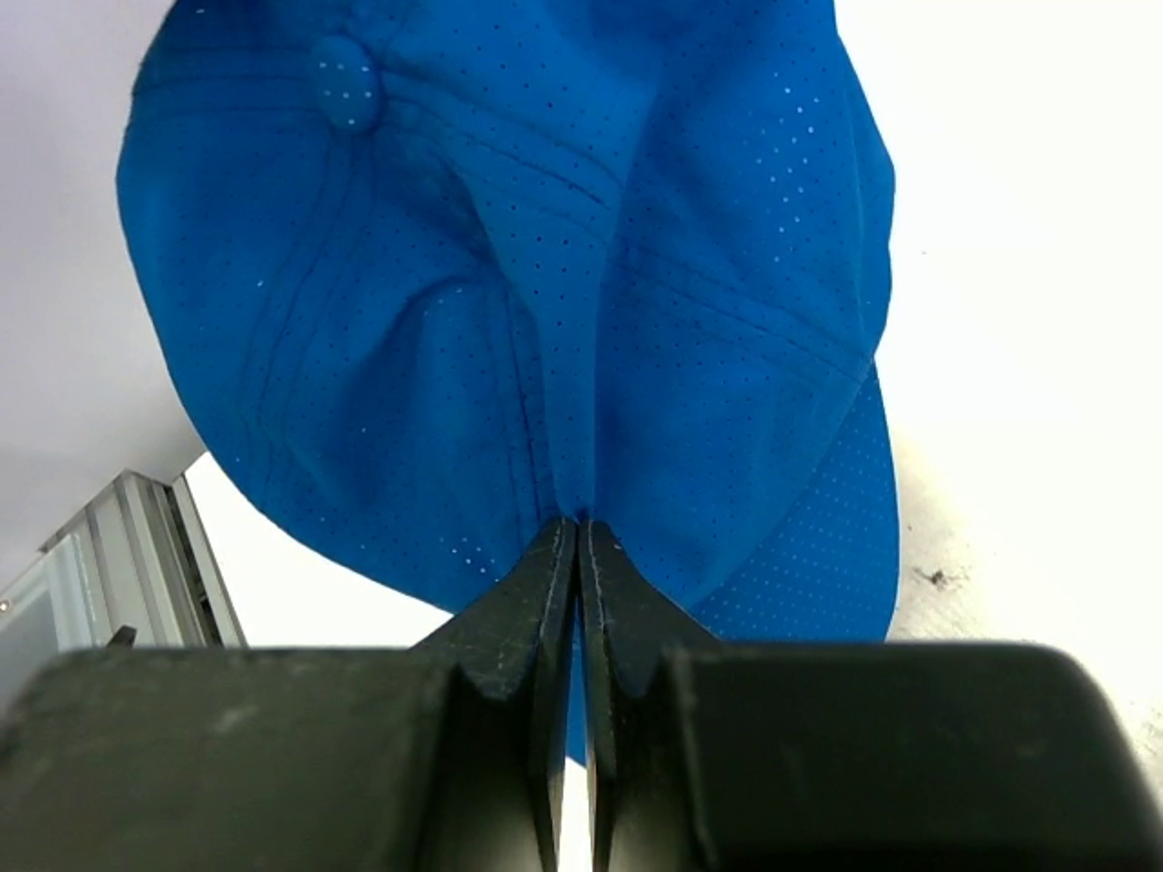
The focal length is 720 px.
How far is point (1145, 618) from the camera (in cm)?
25.2
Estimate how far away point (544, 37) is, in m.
0.125
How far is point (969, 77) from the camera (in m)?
0.395
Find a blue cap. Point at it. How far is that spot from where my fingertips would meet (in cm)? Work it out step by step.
Where the fingertips would meet: at (563, 524), depth ~ 14.9 cm
Blue cap: at (495, 267), depth ~ 13.9 cm
Forward = object depth - fingertip depth = 13.9 - 14.9 = -1.0 cm
Right of the fingertips ~ -1.3 cm
Down from the fingertips ~ -5.1 cm
Total distance = sqrt(forward**2 + right**2 + down**2) = sqrt((-1.0)**2 + (-1.3)**2 + (-5.1)**2) = 5.4 cm
